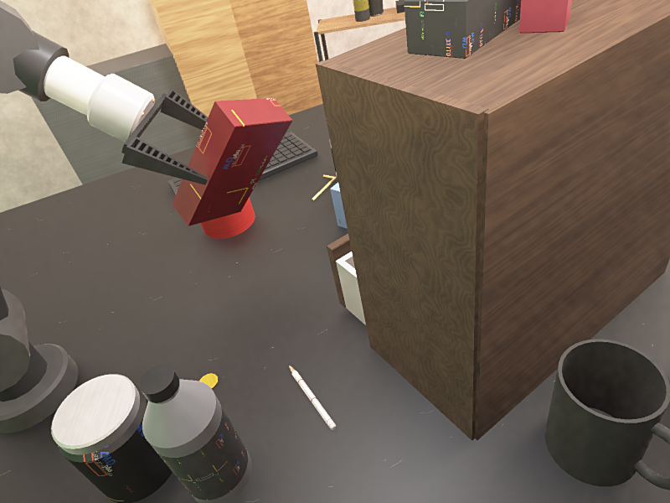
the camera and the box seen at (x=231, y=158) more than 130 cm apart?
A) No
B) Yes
A)

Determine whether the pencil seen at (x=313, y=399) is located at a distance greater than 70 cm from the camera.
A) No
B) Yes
A)

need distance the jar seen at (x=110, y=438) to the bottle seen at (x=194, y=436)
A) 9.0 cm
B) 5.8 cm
A)

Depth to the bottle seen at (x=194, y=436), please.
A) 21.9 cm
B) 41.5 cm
B)

